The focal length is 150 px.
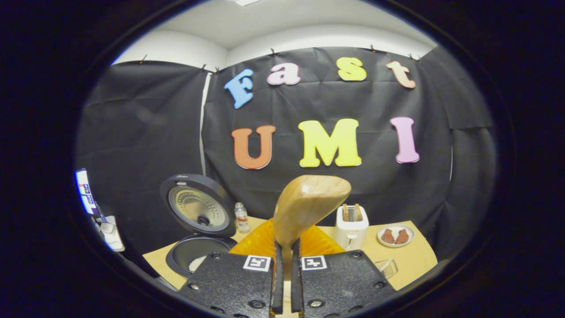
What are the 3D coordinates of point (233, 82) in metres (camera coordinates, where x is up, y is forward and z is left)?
(0.743, 0.944, 0.417)

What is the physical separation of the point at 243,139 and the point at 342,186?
0.935 m

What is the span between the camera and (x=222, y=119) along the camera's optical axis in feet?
3.219

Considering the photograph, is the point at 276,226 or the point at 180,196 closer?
the point at 276,226

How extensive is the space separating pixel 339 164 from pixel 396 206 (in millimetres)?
502

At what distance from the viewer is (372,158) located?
0.691 metres

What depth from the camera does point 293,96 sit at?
834 millimetres

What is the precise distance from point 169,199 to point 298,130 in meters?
0.764

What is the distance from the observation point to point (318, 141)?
801mm

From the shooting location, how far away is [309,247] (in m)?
0.088

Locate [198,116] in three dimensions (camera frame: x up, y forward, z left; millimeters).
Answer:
(409, 925, 680)

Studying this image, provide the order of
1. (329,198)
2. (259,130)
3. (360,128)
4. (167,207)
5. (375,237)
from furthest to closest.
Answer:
(259,130) → (360,128) → (375,237) → (167,207) → (329,198)

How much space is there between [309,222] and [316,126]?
793 mm

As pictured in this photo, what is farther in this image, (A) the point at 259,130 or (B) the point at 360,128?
(A) the point at 259,130

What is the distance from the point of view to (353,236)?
41.7 centimetres

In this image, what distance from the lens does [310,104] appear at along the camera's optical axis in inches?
31.67

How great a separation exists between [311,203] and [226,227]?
1.268 ft

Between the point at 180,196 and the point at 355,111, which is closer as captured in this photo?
the point at 180,196

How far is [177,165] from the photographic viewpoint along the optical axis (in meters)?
0.861

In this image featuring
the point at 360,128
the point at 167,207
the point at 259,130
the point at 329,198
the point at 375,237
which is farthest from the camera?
the point at 259,130

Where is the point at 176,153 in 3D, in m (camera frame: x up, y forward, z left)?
(0.079, 0.859, 0.829)

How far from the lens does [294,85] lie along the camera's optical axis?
0.829 metres

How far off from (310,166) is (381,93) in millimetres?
731
